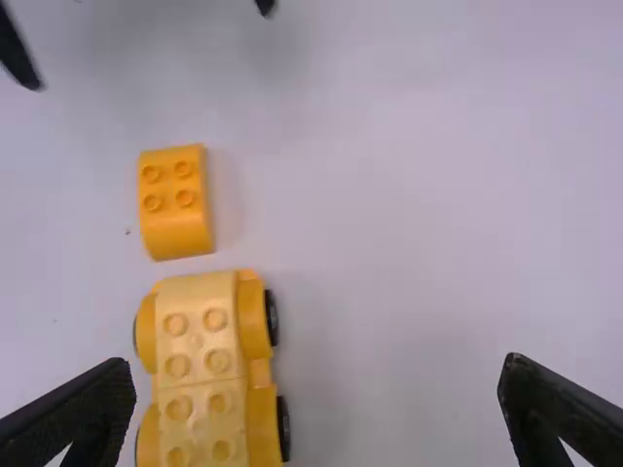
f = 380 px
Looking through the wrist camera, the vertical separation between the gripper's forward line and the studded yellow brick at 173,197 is 9 mm up.
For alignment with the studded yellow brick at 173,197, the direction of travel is left.
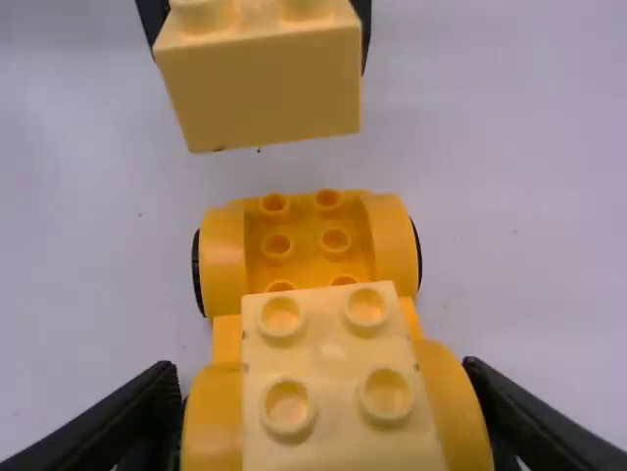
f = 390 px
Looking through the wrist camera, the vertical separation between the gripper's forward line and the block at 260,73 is 70 mm up.
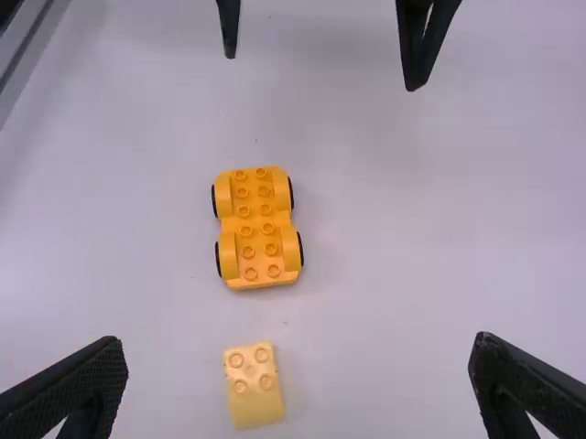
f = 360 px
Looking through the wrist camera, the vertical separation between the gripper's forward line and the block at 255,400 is 121 mm down.
